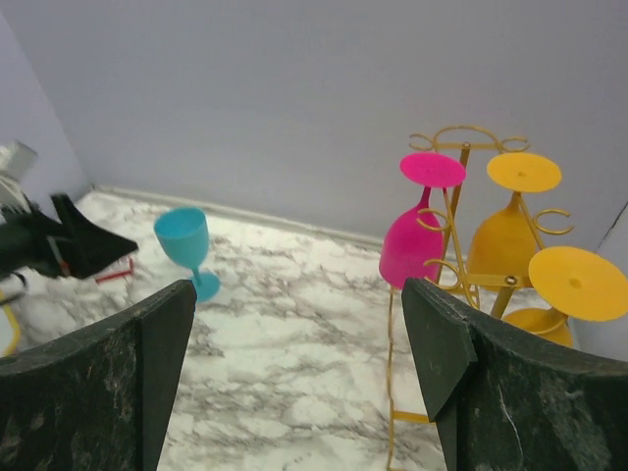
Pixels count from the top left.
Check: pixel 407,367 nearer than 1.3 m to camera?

yes

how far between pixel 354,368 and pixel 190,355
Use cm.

27.2

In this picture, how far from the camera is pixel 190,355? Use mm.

642

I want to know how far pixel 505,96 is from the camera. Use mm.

596

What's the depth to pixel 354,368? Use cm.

62.2

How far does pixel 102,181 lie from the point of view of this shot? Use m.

1.017

